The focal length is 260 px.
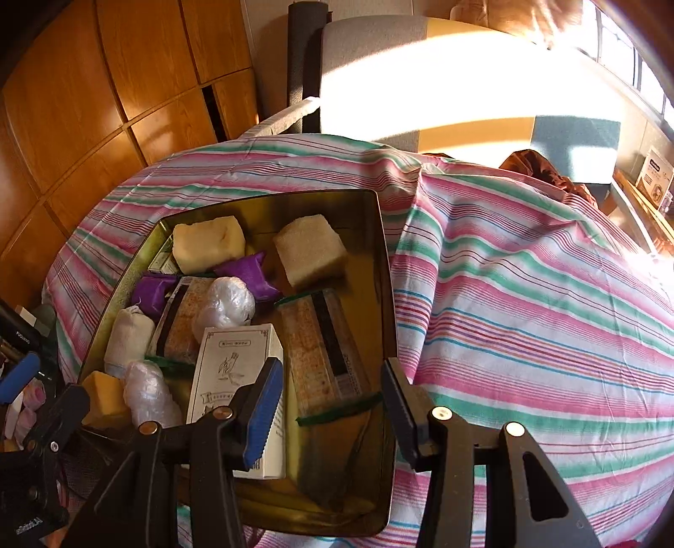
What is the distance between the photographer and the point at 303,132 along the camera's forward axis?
3.041 ft

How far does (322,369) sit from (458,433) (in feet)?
0.461

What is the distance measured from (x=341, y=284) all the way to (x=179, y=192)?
39.0 cm

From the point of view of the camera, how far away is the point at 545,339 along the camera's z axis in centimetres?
18.8

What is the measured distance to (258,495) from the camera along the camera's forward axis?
5.57 inches

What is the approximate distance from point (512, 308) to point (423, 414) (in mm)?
202

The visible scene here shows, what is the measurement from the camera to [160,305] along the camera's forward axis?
0.759ft

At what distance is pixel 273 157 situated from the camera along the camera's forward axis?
0.419 m

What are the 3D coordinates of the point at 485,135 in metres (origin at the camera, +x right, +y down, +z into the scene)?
(0.496, -0.511, 0.609)

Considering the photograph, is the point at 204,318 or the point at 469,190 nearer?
the point at 204,318

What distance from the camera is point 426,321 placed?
210 mm

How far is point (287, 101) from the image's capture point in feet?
2.915

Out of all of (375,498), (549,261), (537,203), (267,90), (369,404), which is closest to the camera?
(375,498)

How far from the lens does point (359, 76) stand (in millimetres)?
655

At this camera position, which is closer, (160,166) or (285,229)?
(285,229)

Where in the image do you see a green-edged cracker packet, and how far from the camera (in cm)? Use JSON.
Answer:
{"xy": [322, 342], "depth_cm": 20.8}

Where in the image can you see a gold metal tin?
[386, 287]

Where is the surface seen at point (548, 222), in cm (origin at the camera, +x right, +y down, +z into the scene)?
(31.2, -10.4, 26.4)

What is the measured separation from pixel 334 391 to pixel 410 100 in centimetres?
89.0

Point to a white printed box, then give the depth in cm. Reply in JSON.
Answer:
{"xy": [236, 371], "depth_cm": 14.4}
